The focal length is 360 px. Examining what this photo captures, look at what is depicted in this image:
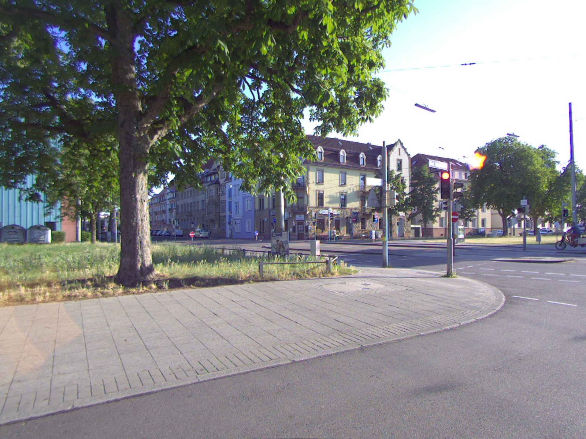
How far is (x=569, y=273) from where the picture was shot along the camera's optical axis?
36.2 ft

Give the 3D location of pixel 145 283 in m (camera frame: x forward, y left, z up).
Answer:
(7.51, 3.06, -1.28)

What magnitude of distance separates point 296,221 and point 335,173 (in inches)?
399

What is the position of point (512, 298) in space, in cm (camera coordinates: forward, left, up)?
(724, -447, -155)

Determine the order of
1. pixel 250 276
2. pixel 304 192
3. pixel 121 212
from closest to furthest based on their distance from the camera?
pixel 121 212, pixel 250 276, pixel 304 192

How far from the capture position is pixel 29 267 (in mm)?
10022

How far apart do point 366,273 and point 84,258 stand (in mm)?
9048

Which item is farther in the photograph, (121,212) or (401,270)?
(401,270)

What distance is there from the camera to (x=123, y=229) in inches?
302

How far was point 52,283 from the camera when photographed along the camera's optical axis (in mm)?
7114

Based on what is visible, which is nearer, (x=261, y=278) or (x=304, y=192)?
(x=261, y=278)

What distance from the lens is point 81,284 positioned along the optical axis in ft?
23.4

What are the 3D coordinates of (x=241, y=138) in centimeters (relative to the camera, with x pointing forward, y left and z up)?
(1138, 162, 244)

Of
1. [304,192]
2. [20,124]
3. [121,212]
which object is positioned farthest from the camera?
[304,192]

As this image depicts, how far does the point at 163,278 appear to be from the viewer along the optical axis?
7.81 m

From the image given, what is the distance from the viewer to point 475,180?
63.7 m

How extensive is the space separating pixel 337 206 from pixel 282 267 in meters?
49.6

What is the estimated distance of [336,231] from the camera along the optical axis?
189 ft

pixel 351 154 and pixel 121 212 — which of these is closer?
pixel 121 212

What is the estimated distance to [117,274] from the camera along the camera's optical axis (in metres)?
7.62

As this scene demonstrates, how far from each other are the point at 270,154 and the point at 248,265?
3541 millimetres

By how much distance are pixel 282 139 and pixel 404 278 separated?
16.4 ft

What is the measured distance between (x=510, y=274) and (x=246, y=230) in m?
59.4
